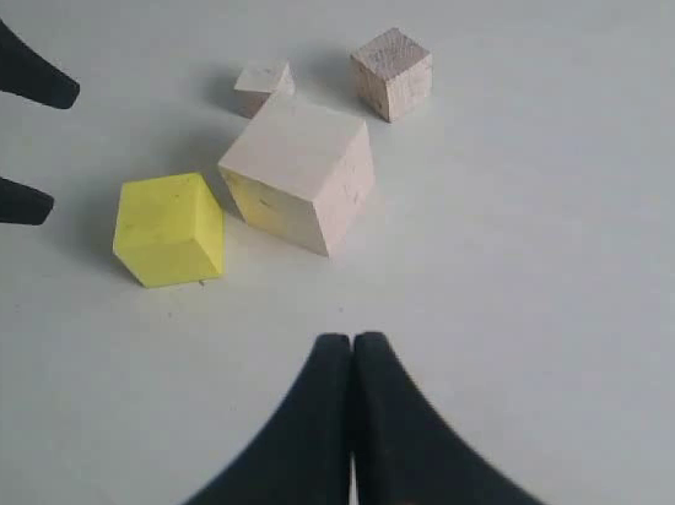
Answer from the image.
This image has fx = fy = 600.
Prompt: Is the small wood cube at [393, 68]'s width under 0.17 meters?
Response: yes

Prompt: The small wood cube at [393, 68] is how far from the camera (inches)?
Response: Estimated at 19.7 inches.

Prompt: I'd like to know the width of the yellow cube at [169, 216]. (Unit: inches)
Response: 3.2 inches or so.

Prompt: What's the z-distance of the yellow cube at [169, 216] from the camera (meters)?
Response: Depth: 0.430 meters.

